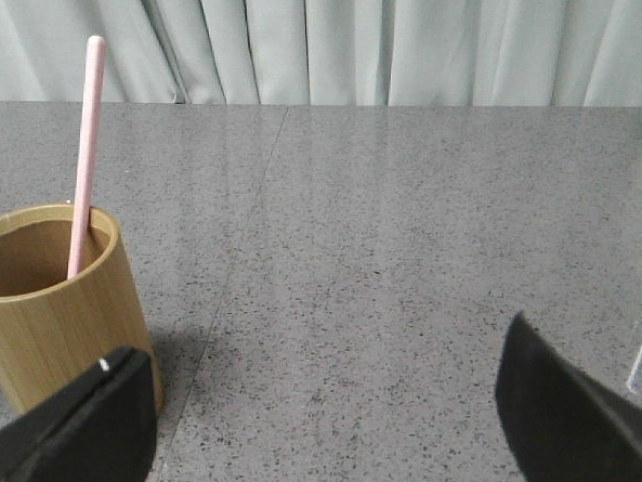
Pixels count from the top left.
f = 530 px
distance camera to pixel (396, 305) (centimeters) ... 41
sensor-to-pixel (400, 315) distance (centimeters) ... 40
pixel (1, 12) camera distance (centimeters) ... 70
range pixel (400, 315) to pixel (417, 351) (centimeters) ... 4
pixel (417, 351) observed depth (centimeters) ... 38
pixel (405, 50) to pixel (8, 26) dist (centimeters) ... 53
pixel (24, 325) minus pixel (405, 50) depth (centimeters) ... -45
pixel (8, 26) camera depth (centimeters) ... 71
